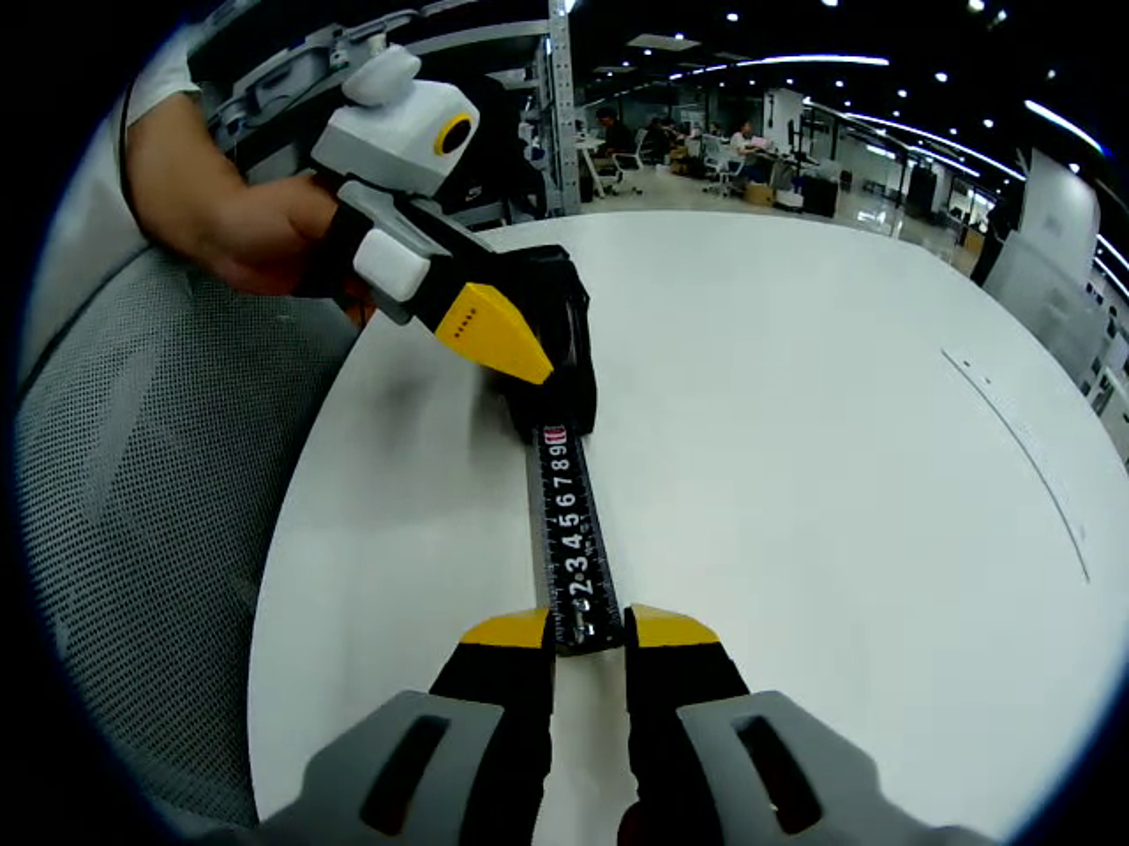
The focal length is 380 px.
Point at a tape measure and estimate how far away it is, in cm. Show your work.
Position in the image: (577, 577)
Endpoints: (542, 542), (600, 534)
Span in pixels = √((600 − 542)² + (542 − 534)²) = 59 px
Real span ≈ 2.1 cm
Distance from the camera = focal length × real span ÷ span in pixels = 380 × 2.1 ÷ 59 = 13.5 cm
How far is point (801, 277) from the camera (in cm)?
34.4
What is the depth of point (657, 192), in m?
3.628
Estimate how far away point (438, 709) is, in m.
0.053
